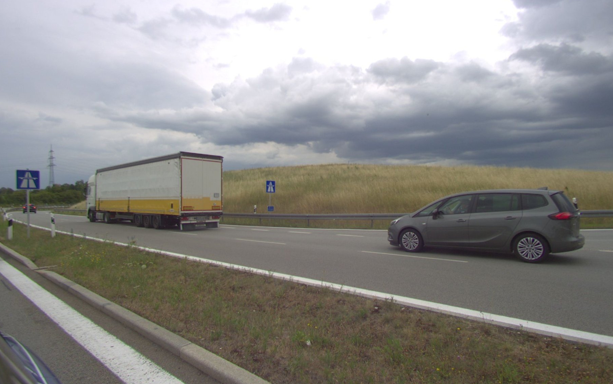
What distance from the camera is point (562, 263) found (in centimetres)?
717

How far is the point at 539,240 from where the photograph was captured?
24.0ft

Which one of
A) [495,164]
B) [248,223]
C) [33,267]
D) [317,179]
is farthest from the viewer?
[495,164]

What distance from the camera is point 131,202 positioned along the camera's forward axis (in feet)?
70.5

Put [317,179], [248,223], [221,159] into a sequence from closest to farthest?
[221,159], [248,223], [317,179]

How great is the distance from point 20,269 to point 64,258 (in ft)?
6.40

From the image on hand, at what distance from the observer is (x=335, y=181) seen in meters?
37.6

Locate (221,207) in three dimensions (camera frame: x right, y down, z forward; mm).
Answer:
(-4498, 801, 17676)

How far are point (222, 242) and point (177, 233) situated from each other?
5847 mm

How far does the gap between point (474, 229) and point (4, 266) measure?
440 inches

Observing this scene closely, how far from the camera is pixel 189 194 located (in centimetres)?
1632

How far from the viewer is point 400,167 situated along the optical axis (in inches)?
1789

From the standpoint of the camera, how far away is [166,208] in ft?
59.6

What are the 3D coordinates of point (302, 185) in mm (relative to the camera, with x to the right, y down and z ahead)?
(-521, -753, 37551)

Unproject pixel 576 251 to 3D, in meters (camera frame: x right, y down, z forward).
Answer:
(5.47, 1.17, 6.94)

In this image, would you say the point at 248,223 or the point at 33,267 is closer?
the point at 33,267

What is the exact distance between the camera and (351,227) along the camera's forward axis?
60.6 ft

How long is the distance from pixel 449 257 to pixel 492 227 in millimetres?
1217

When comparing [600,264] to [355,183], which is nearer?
[600,264]

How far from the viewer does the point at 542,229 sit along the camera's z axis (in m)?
7.30

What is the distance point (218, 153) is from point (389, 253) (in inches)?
457

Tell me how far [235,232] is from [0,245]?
906cm

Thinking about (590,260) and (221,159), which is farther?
(221,159)
